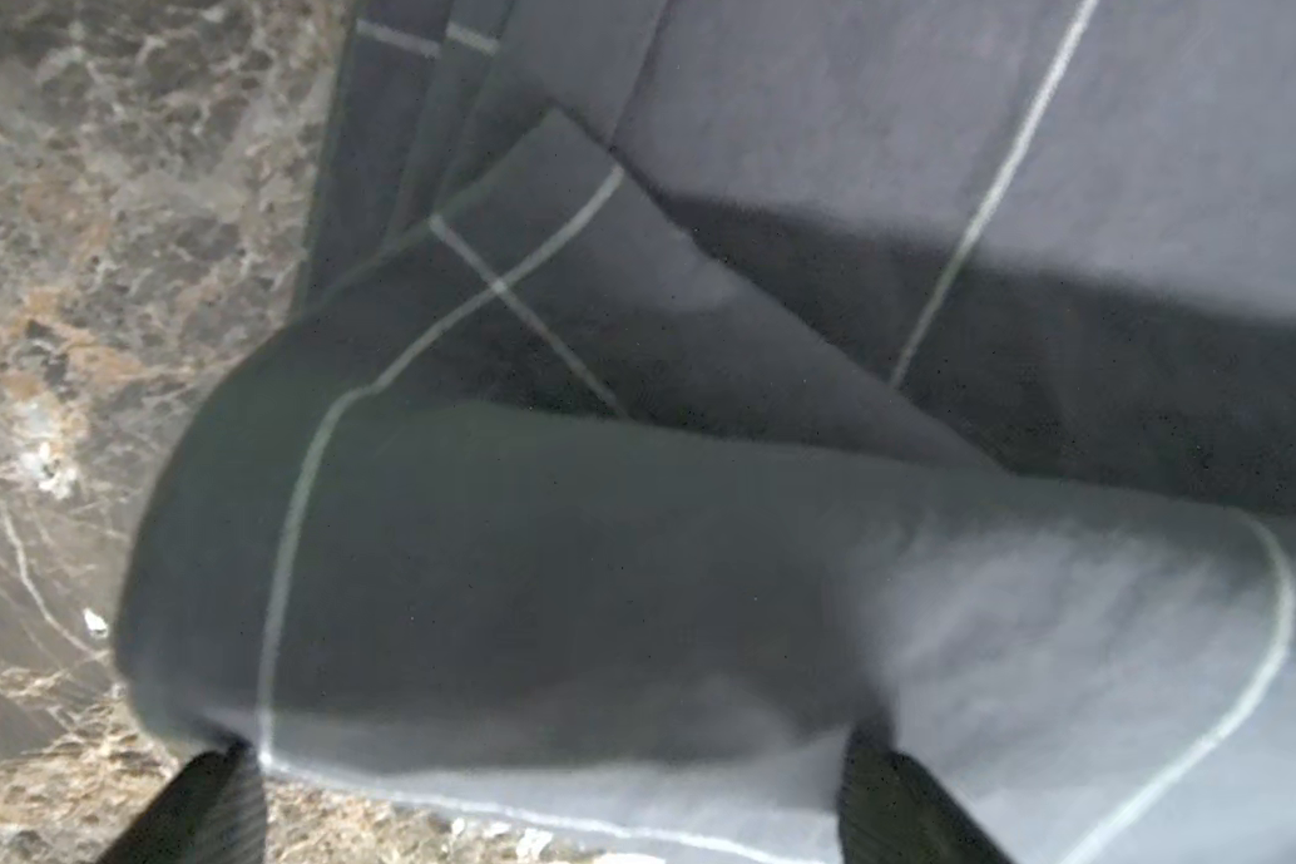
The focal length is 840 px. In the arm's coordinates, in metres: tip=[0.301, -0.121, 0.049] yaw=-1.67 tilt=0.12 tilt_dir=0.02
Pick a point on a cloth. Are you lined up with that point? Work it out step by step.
Cloth: at (1197, 38)
Where the gripper would land: (565, 585)
Gap right in the picture ≈ 0.067 m
Gap up in the picture ≈ 0.076 m
Picture right, in the arm's axes = (cos(yaw), sin(yaw)) = (cos(-1.67), sin(-1.67)) = (-0.099, -0.995)
Picture up, in the arm's axes = (-sin(yaw), cos(yaw)) = (0.995, -0.099)
Move = gap right × picture right + gap up × picture up = 0.067 × (-0.099, -0.995) + 0.076 × (0.995, -0.099) = (0.069, -0.074) m
Goal = tip + move = (0.301, -0.121) + (0.069, -0.074) = (0.370, -0.195) m
Length of the move = √(0.069² + (-0.074)²) = 0.101 m
Lined up (within 0.02 m)? 0.101 ≥ 0.02, so no
